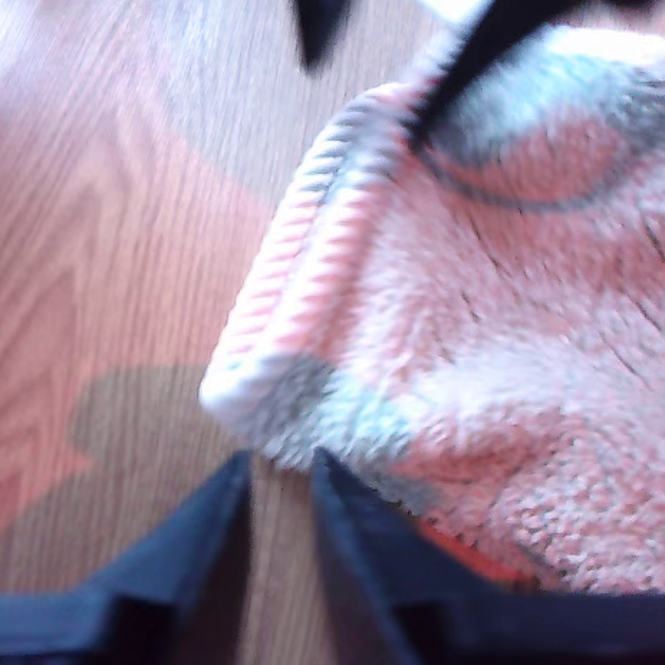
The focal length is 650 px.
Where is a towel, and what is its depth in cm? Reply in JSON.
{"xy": [507, 408], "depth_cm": 16.5}
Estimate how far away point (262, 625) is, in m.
0.180
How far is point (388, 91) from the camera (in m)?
0.194
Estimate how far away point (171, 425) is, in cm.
20.6
